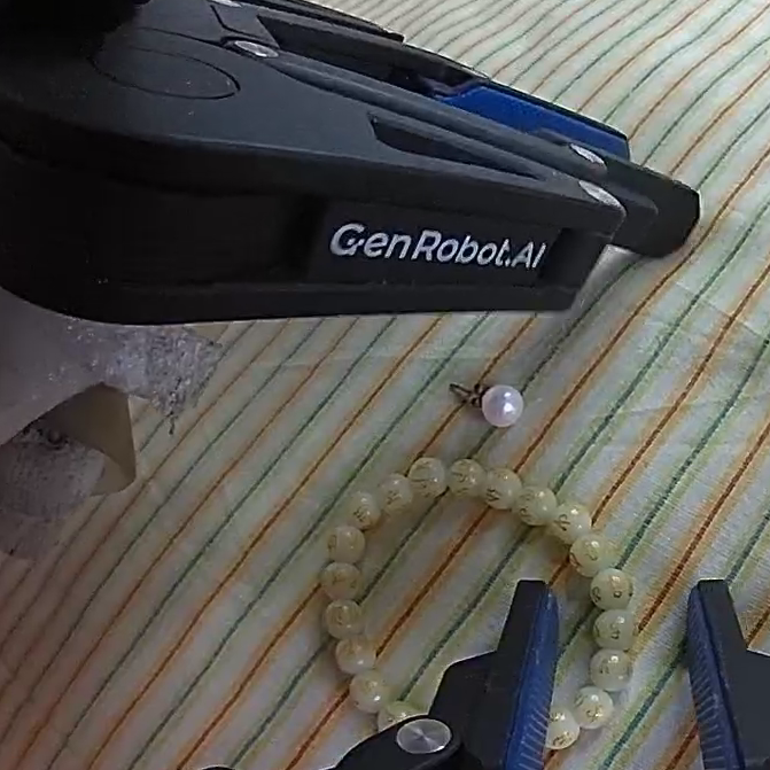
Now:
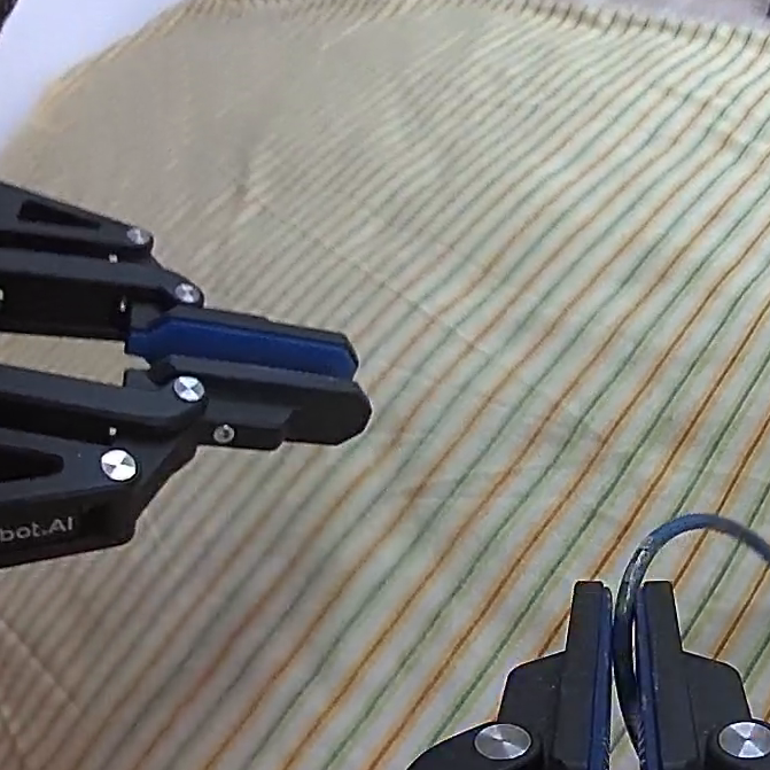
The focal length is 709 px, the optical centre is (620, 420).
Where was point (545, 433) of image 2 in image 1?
[719, 357]
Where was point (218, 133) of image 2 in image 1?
hidden
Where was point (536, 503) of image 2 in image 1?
[717, 452]
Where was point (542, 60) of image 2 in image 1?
out of view
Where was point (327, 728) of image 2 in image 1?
out of view
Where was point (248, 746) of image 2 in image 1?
out of view
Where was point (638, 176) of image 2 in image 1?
out of view
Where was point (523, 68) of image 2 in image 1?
out of view
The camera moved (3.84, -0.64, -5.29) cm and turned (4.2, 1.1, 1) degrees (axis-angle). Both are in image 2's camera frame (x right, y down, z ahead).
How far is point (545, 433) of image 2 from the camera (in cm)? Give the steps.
Same point in image 1: (719, 357)
Lens distortion: small
With the camera's turn undone = (719, 357) rotated by (-4.2, -1.1, -1) degrees = (704, 408)
Disparity in x = 704 - 545 = 159 px
Pixels from centre = 704 - 620 = 84 px
Depth = (focal length * move right - pixels from centre * move ahead) / disparity = (709 * 3.84 - 84 * (-5.29)) / 159 = (2722.56 - (-444.36)) / 159 = 3166.92 / 159 = 19.9 cm
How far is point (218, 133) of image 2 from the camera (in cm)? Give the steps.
Same point in image 1: hidden, so can't triangulate
Estimated depth ≈ 30.3 cm
